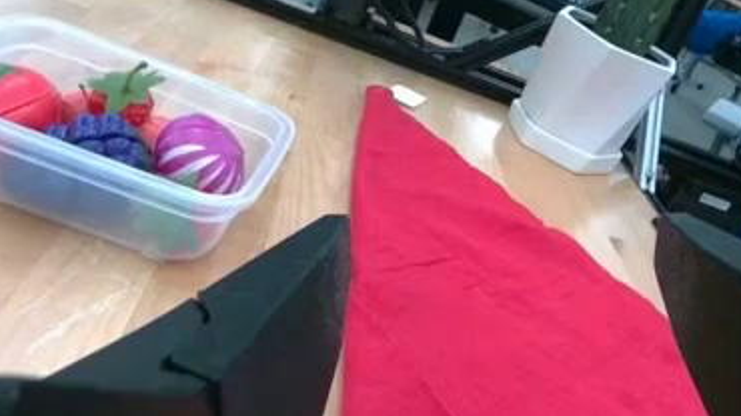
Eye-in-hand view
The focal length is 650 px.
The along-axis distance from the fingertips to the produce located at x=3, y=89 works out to 19.8cm.
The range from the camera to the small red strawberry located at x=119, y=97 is 34.8cm.
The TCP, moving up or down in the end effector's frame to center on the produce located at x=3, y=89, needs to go 2.8cm down.
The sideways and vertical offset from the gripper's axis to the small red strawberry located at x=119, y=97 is 19.0cm to the left and 4.3cm down.
